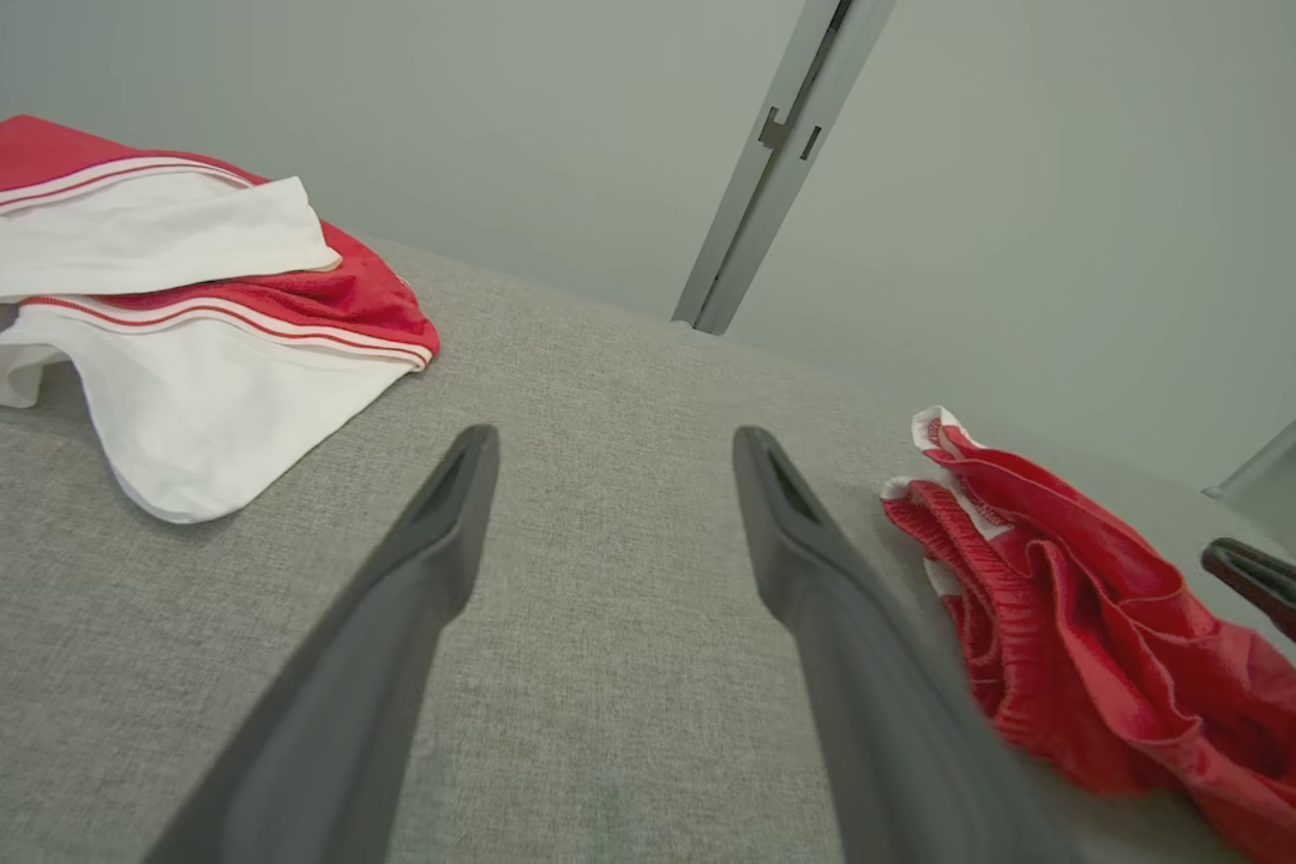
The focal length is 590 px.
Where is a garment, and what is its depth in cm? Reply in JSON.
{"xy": [1133, 688], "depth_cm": 17.3}
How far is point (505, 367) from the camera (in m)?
0.300
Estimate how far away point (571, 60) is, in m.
0.572
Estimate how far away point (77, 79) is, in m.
0.560
